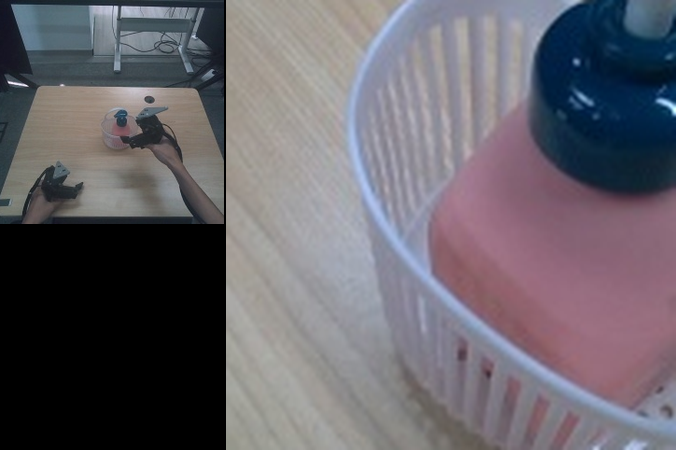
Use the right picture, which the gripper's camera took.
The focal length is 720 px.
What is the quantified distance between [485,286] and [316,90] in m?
0.169

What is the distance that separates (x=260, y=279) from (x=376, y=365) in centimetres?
5.5

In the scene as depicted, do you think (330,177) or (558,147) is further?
(330,177)

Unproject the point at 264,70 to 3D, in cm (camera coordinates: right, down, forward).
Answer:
(-8.3, -6.8, 31.3)

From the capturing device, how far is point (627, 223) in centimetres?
14.0

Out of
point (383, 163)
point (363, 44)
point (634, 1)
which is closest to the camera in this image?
point (634, 1)

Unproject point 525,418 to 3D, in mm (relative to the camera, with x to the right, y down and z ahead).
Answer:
(17, 45, 170)

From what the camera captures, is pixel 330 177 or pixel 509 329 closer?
pixel 509 329

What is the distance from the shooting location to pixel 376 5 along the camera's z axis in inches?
13.14

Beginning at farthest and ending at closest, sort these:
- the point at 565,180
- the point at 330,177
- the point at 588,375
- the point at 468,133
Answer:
the point at 330,177, the point at 468,133, the point at 588,375, the point at 565,180

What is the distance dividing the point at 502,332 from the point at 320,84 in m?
0.176

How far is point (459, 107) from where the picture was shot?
22.5cm

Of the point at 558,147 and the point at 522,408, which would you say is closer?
the point at 558,147

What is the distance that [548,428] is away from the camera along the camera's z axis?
16.7 centimetres

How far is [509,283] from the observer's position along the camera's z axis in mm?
160

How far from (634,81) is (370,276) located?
0.504ft

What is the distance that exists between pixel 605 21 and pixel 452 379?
102 mm

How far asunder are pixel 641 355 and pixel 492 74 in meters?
0.115

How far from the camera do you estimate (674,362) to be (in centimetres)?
18.7

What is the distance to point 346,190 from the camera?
27.8cm

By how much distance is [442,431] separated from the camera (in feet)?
0.750

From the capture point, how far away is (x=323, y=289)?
256 mm

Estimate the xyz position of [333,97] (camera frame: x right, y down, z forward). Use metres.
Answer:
(-0.050, -0.054, 0.304)
